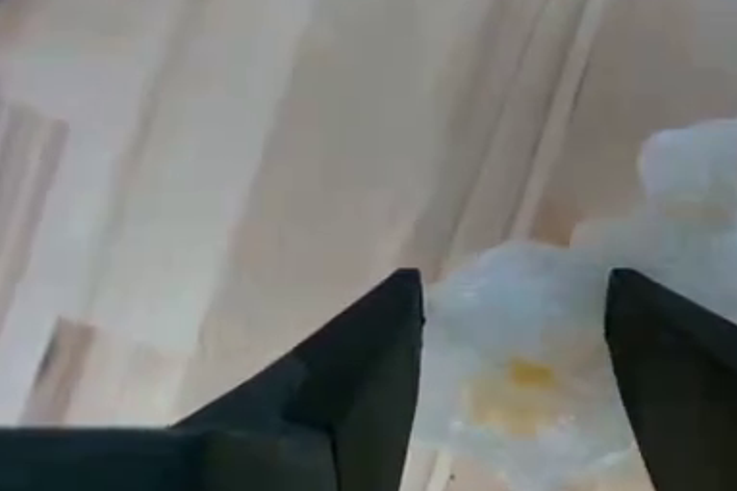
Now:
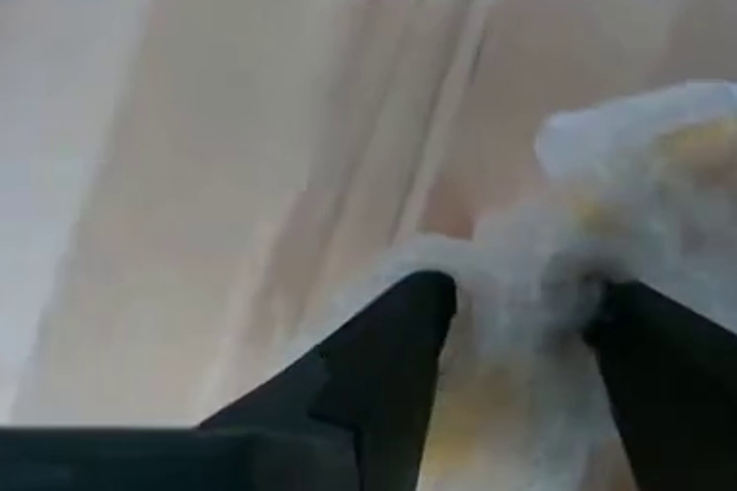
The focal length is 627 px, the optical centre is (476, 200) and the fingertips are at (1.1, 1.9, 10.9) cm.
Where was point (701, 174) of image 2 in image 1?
out of view
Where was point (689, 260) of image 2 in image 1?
out of view
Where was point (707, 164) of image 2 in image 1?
out of view
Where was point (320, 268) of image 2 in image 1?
[441, 269]
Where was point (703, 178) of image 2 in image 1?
out of view
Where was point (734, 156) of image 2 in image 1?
out of view
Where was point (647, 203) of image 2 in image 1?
out of view
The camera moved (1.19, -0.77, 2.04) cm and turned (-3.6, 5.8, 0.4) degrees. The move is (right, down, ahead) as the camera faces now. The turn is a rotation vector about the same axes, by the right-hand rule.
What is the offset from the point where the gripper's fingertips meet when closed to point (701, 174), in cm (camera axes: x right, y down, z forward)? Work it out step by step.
Same point in image 1: out of view, so can't triangulate
Estimated depth ≈ 12.1 cm
Right of the camera = (x − centre x) × depth / focal length = (701 − 476) × 12.1 / 627 = 4.3 cm
Down from the camera = (y − centre y) × depth / focal length = (174 − 200) × 12.1 / 627 = -0.5 cm
Offset = (right, down, depth) − fingertips = (4.3, -0.5, 12.1) − (1.1, 1.9, 10.9) = (3.2, -2.4, 1.2) cm
Between the fingers? no
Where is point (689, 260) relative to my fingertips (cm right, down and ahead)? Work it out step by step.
Same point in image 1: out of view, so can't triangulate
Estimated depth ≈ 12.2 cm
Right of the camera = (x − centre x) × depth / focal length = (689 − 476) × 12.2 / 627 = 4.1 cm
Down from the camera = (y − centre y) × depth / focal length = (260 − 200) × 12.2 / 627 = 1.2 cm
Offset = (right, down, depth) − fingertips = (4.1, 1.2, 12.2) − (1.1, 1.9, 10.9) = (3.0, -0.7, 1.3) cm
Between the fingers? maybe
